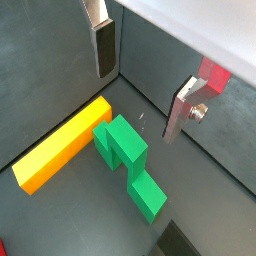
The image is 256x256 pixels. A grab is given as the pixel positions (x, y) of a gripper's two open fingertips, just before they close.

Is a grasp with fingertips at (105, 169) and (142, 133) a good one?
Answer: Yes

